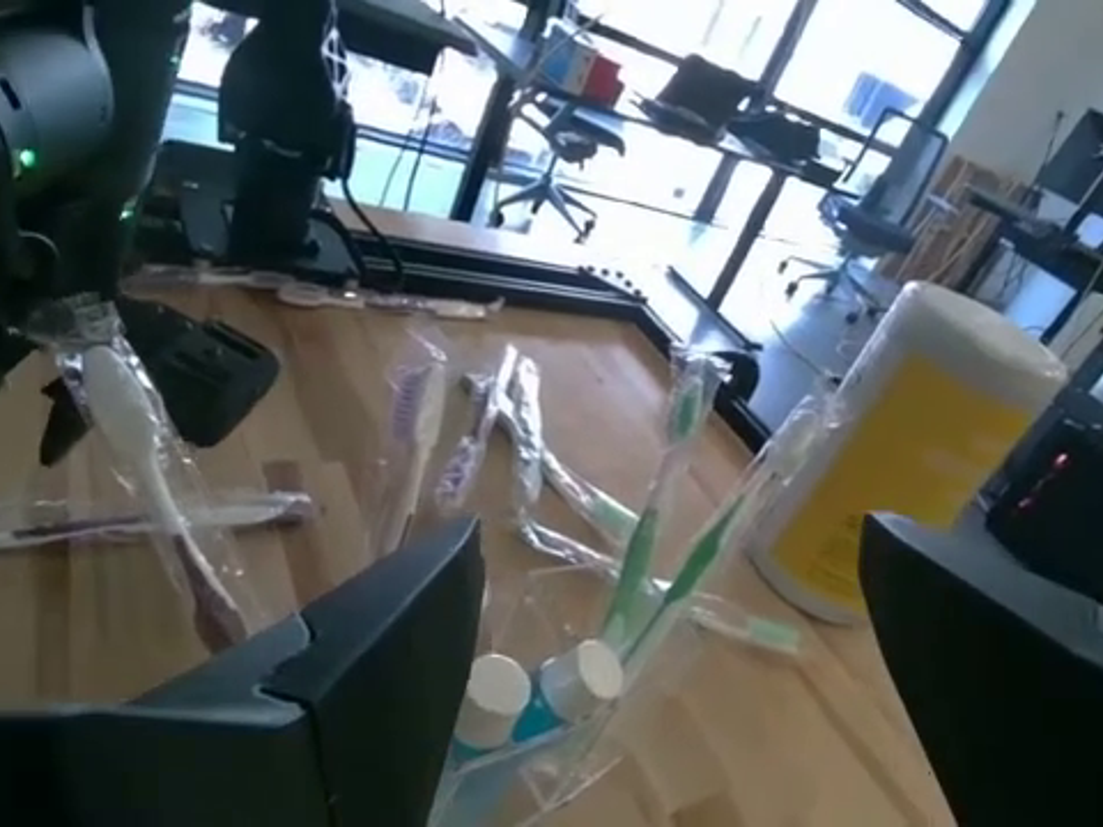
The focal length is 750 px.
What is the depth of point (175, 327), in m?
0.287
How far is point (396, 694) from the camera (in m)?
0.073
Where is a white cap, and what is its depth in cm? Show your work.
Pixel: (499, 688)
Endpoints: (483, 748), (507, 657)
Size in pixels = sqrt((507 - 483)^2 + (748 - 657)^2) = 94 px
True size: about 2.9 cm
Depth = focal length * true size / size in pixels = 750 * 2.9 / 94 = 23.1 cm
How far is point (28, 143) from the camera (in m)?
0.181
